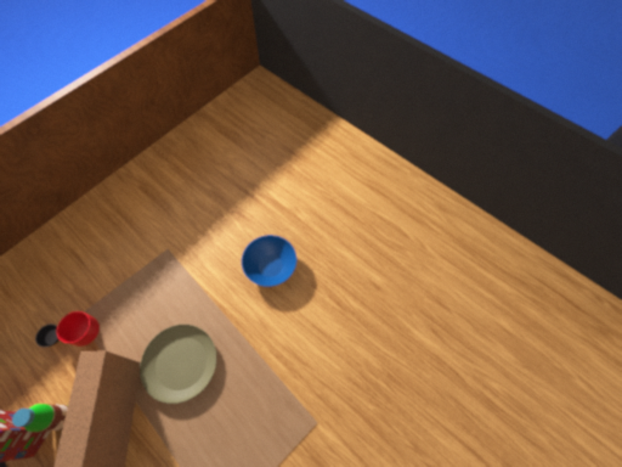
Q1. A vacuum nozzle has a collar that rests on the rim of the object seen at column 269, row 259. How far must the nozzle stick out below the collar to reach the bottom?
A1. around 40 mm

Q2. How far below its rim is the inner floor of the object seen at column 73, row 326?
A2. around 43 mm

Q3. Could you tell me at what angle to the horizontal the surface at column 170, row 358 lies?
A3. around 0°

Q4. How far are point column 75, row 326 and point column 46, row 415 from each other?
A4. around 217 mm

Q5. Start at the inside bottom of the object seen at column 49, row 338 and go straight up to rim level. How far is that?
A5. around 20 mm

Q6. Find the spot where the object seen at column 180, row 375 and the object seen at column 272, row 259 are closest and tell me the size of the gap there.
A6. around 153 mm

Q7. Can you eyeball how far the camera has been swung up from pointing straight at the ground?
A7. around 26°

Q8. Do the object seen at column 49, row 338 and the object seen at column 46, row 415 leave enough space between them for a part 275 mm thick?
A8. no

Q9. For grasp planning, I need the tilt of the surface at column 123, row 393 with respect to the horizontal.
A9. around 90°

